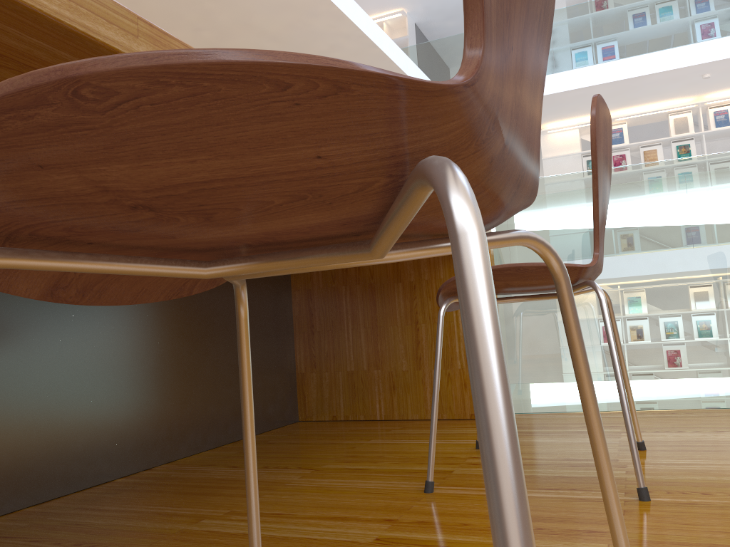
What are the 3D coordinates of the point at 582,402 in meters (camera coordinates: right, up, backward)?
(0.17, -0.10, -0.49)

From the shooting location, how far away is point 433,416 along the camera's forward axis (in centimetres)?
117

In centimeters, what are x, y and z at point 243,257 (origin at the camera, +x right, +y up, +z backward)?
(-8, 1, -40)

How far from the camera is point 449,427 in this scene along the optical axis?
6.14ft

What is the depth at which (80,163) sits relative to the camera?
0.26 m

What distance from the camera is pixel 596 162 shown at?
110 centimetres

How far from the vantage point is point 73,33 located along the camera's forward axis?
0.53m

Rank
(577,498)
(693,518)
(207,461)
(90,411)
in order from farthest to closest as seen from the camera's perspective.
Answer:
(207,461)
(90,411)
(577,498)
(693,518)

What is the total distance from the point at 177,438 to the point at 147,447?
110 millimetres

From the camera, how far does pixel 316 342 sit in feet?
7.29

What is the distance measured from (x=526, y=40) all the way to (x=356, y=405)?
1889mm

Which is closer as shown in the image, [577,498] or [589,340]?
[577,498]

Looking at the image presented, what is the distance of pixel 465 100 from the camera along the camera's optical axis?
0.87 ft

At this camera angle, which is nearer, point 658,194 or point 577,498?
point 577,498

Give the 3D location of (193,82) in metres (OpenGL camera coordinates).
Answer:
(-0.06, 0.07, -0.22)

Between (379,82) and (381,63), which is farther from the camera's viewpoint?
(381,63)

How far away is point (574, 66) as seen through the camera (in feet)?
22.7

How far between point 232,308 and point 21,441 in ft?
2.55

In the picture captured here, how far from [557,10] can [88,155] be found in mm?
7692

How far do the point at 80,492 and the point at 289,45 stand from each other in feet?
16.5

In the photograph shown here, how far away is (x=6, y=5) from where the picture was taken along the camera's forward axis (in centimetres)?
48

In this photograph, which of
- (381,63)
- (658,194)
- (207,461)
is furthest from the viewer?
(381,63)

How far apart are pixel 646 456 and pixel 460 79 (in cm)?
128
